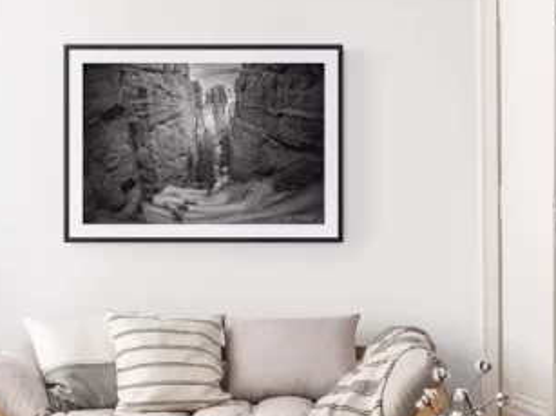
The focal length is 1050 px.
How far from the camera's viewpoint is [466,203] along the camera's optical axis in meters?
4.61

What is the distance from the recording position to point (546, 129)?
13.3 ft

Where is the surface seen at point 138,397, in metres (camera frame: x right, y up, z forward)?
(-0.53, -0.72, 3.97)

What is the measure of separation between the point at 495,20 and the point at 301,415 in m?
1.97

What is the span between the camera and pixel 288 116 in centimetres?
465

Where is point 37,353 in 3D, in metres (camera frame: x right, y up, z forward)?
(-0.95, -0.58, 4.18)

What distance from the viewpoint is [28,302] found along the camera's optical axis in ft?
15.4

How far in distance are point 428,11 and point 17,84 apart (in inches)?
72.4

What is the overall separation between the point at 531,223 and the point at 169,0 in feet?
6.09

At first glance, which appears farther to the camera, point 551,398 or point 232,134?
point 232,134

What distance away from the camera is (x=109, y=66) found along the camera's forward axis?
4688mm

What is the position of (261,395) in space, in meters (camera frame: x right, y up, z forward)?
(-0.07, -0.75, 4.20)

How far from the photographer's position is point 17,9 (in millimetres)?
4732

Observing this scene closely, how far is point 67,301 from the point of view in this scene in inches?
184

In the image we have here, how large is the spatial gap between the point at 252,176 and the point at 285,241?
32 cm

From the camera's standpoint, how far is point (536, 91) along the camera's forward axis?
13.7ft

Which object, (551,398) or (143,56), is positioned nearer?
(551,398)

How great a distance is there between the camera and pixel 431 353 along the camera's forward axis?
12.9ft

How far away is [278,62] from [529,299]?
59.1 inches

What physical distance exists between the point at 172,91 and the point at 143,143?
26cm
